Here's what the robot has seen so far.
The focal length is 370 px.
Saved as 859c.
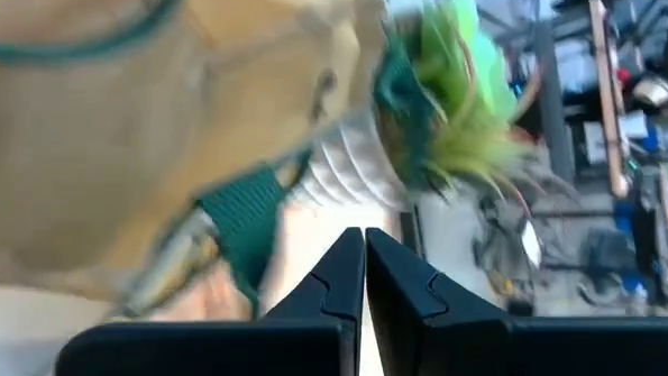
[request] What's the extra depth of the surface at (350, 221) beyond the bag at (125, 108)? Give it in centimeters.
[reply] 14.4
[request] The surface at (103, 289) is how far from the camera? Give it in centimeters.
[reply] 20.4
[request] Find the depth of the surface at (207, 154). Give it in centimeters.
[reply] 24.6
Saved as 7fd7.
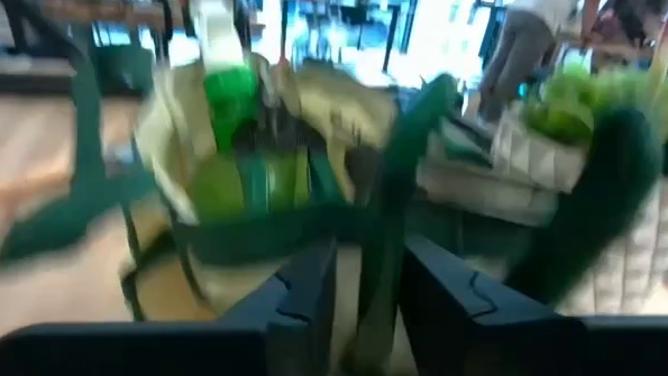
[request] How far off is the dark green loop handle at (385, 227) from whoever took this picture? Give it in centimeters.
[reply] 9.5
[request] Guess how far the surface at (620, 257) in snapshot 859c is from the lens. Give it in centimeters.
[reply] 246.3
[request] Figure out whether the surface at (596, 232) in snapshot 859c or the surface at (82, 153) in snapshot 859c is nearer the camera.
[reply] surface at (82, 153) in snapshot 859c
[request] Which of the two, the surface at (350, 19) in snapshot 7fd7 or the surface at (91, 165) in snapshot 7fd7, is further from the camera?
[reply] surface at (350, 19) in snapshot 7fd7
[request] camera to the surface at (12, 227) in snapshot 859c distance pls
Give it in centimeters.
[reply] 17.8
